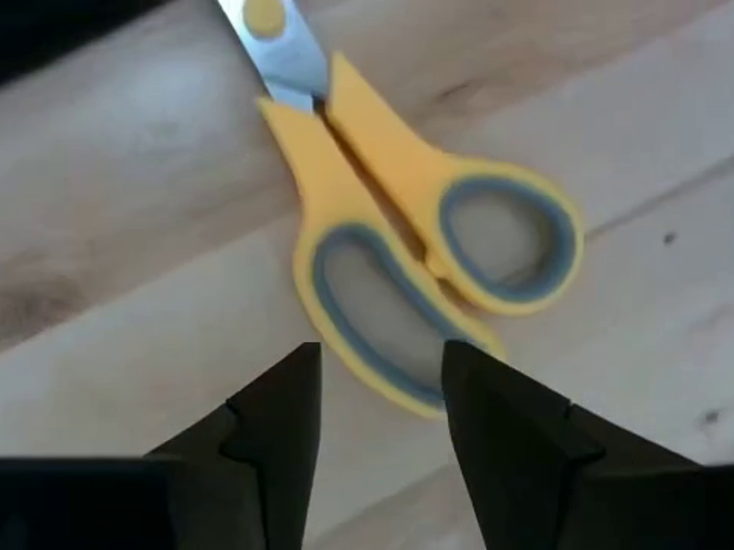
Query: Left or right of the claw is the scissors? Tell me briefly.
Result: Easy: right.
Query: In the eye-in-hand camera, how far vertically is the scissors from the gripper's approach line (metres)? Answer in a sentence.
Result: Jog 0.035m up.
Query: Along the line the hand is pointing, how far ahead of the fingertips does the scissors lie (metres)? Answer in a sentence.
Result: The scissors are 0.040m ahead.
